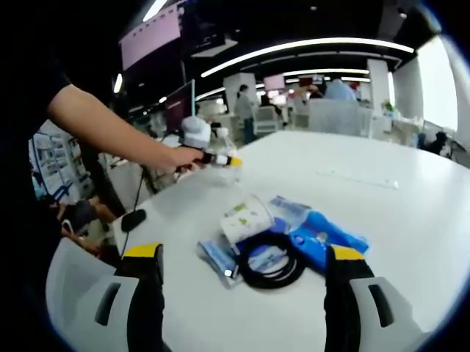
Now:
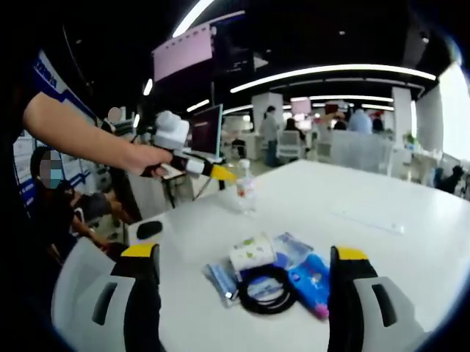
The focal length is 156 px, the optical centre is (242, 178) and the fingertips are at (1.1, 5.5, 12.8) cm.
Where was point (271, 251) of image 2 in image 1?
[266, 214]
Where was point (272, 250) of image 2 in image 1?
[267, 213]
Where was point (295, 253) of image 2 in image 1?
[292, 215]
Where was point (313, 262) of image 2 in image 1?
[315, 221]
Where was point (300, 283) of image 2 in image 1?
[306, 246]
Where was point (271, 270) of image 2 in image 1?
[270, 238]
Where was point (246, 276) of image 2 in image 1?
[244, 248]
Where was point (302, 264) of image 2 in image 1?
[303, 224]
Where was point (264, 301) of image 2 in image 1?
[269, 272]
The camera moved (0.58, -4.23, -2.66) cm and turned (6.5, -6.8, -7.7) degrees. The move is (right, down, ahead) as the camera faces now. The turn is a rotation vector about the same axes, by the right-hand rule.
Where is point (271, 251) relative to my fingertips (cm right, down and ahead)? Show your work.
Match in image 1: (266, 214)
Lens distortion: too large to triangulate
Depth ≈ 26.5 cm
Right of the camera ≈ 5.4 cm
Down from the camera ≈ 13.5 cm
Offset = (right, down, depth) - fingertips = (5.4, 13.5, 26.5) - (1.1, 5.5, 12.8) = (4.3, 8.0, 13.7) cm
Between the fingers? no
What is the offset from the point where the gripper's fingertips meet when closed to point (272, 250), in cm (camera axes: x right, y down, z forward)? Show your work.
Match in image 1: (267, 213)
Lens distortion: too large to triangulate
Depth ≈ 26.5 cm
Right of the camera ≈ 5.6 cm
Down from the camera ≈ 13.5 cm
Offset = (right, down, depth) - fingertips = (5.6, 13.5, 26.5) - (1.1, 5.5, 12.8) = (4.5, 8.0, 13.7) cm
Between the fingers? no
